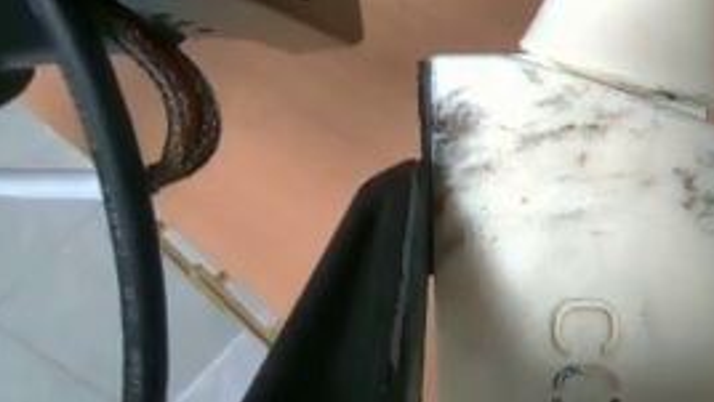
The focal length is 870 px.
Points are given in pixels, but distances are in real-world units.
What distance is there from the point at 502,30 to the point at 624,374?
518 millimetres

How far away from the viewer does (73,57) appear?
0.129 m

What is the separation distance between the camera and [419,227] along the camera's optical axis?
121 mm

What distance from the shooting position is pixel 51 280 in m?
1.204

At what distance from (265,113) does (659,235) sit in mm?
537

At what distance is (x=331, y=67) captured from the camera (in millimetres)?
644

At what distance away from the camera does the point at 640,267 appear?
119 millimetres

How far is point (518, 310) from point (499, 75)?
0.035 meters

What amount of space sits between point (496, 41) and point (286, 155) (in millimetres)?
166

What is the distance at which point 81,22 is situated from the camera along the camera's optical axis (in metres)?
0.129

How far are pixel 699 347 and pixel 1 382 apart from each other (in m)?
1.229

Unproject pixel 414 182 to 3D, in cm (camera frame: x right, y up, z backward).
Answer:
(0.9, 0.3, -12.5)

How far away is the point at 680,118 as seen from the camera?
122mm

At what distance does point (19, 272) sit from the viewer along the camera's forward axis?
1.166 m

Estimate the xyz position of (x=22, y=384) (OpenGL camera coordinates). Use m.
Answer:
(-0.430, -0.245, -1.243)

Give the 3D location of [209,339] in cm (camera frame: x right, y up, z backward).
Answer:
(-22.3, -22.0, -143.6)

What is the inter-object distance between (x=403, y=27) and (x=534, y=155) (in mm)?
539

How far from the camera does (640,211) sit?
0.120m
